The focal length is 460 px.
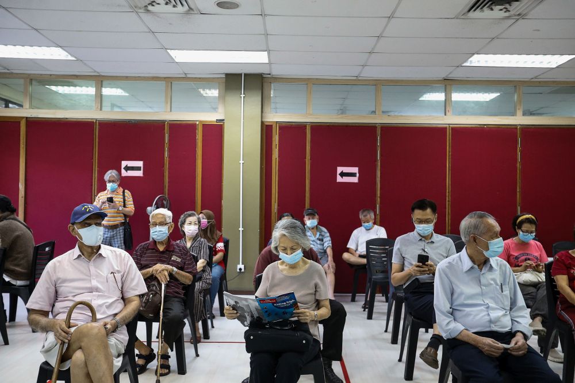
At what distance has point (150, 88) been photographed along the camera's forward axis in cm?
748

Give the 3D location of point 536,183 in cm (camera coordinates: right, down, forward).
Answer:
(402, -13, 742)

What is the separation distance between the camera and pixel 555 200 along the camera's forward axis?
24.3 feet

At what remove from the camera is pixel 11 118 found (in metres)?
7.36

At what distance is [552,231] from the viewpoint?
24.1 ft

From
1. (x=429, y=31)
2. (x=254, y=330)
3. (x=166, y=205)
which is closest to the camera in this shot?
(x=254, y=330)

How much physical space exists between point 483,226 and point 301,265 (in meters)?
1.17

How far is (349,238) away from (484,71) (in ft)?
10.7

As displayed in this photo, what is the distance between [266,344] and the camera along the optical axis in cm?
263

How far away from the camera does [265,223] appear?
746cm

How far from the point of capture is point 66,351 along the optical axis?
8.32ft

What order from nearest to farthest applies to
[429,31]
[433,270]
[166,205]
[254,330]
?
[254,330], [433,270], [429,31], [166,205]

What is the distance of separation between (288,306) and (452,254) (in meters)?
1.92

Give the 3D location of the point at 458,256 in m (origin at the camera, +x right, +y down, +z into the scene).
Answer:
(1.06, 0.40, 2.84)

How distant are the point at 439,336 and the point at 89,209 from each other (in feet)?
8.66

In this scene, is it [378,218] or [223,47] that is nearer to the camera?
[223,47]

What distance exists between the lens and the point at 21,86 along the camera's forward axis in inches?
293

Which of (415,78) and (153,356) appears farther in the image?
(415,78)

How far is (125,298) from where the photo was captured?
9.59ft

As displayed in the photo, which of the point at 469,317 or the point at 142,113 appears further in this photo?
the point at 142,113

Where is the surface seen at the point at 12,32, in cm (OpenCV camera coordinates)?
(-327, -189, 548)

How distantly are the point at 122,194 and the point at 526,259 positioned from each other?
17.7 feet

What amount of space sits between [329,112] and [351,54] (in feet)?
4.84
